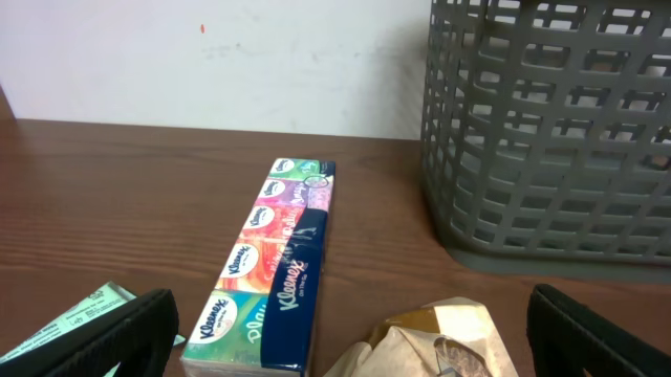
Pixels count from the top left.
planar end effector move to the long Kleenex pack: left 2 inches, then down 4 inches
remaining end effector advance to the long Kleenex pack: 3 inches
